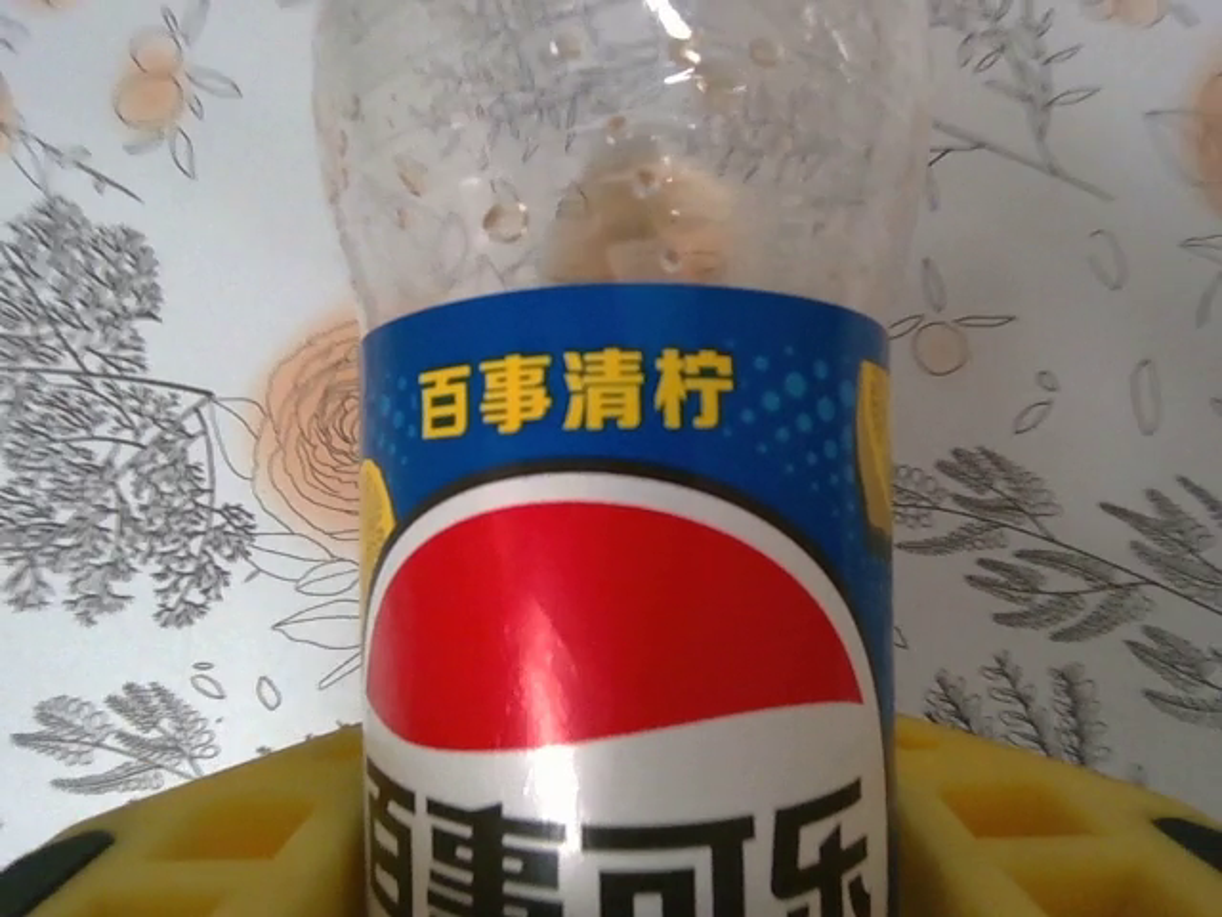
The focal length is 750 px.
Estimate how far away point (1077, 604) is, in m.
0.119
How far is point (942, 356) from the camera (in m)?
0.126
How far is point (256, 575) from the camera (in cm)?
12.4
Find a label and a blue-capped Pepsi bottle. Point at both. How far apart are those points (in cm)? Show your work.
Label: pixel (625, 486), depth: about 5.5 cm
Blue-capped Pepsi bottle: pixel (669, 744), depth: about 5.3 cm
Difference in the image plane: about 1.9 cm
Depth difference = 5.5 - 5.3 = 0.2 cm
Distance = sqrt(difference in the image plane^2 + depth difference^2) = sqrt(1.9^2 + 0.2^2) = 1.9 cm
